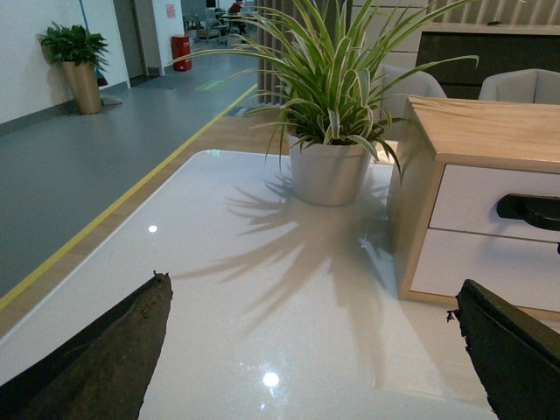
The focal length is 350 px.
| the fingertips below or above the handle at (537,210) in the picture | below |
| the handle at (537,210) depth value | 0.339 meters |
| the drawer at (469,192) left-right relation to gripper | right |
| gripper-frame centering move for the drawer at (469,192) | right: 0.190 meters and down: 0.092 meters |
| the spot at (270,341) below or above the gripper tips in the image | below |
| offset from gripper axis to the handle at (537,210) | right: 0.245 meters and down: 0.096 meters |
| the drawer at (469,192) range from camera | 0.363 meters |
